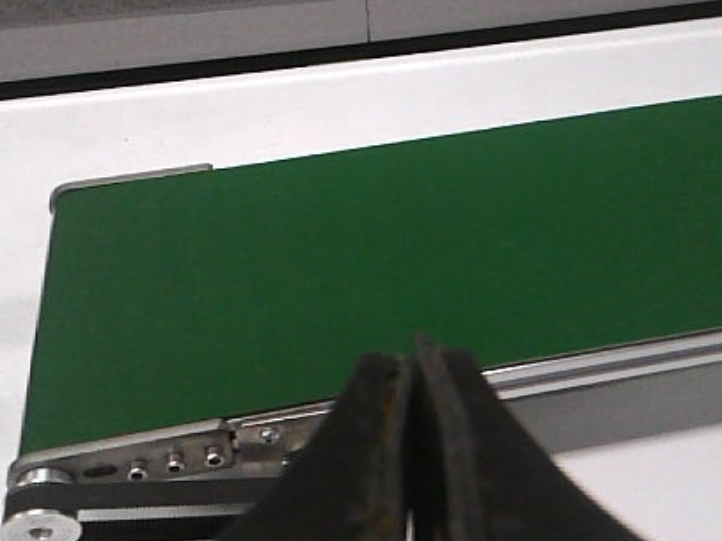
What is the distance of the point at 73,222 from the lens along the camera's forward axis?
1.392 ft

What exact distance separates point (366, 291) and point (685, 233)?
0.490ft

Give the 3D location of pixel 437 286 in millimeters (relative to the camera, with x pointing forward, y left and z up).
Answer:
(383, -34, -7)

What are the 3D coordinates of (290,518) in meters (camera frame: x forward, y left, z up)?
(0.077, 0.006, -0.021)

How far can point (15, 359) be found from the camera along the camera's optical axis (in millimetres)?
459

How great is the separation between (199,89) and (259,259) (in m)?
0.250

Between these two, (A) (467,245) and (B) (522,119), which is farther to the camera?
(B) (522,119)

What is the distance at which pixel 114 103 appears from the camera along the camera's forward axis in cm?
60.3

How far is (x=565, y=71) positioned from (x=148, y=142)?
28.8 cm

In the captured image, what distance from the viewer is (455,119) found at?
0.568 metres

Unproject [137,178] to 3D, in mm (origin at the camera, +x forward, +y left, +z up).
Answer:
(443, 112, 47)

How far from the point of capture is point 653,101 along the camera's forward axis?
56.8cm

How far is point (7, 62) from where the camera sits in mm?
599

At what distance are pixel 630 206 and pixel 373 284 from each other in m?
0.130

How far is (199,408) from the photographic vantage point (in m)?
0.348

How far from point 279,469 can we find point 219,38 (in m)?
0.353

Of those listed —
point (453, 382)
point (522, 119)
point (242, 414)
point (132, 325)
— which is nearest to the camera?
point (453, 382)

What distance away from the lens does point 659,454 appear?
396mm

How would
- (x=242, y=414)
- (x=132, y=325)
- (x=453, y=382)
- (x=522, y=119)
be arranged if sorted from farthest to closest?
1. (x=522, y=119)
2. (x=132, y=325)
3. (x=242, y=414)
4. (x=453, y=382)

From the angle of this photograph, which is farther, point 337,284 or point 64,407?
point 337,284

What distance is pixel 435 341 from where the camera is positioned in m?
0.364

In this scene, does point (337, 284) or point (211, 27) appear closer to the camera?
point (337, 284)

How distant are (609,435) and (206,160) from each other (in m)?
0.300
